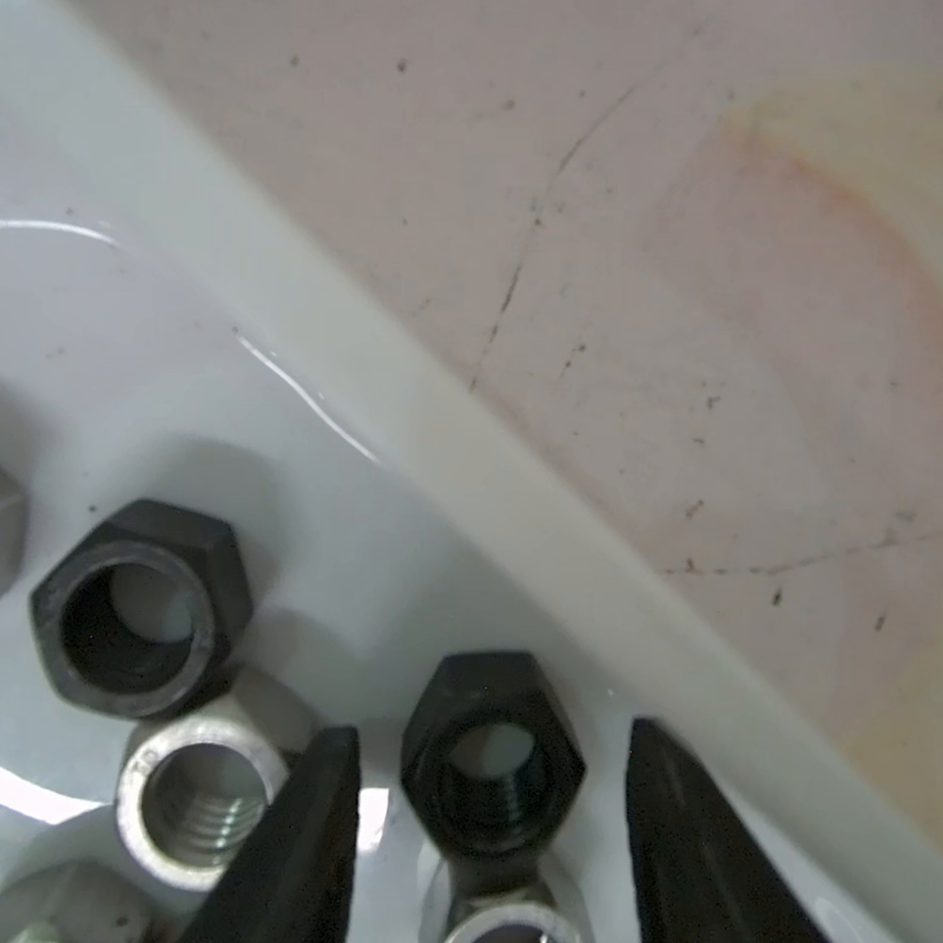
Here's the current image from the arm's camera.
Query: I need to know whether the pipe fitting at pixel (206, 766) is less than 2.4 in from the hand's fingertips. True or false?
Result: true
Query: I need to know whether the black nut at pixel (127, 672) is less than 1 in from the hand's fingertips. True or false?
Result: false
